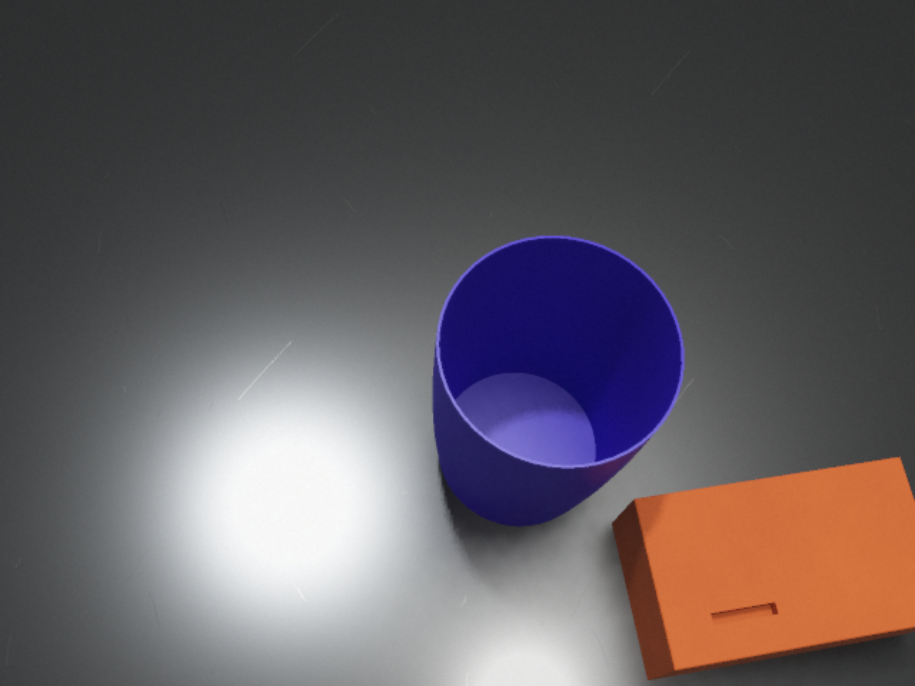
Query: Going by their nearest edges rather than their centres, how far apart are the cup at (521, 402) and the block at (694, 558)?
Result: 1.5 cm
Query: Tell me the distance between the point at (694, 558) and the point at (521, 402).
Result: 12.5 cm
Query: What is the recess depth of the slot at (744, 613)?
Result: 0.7 cm
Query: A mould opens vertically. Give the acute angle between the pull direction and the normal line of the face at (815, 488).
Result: 0 degrees
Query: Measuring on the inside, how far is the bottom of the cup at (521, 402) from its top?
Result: 13.8 cm
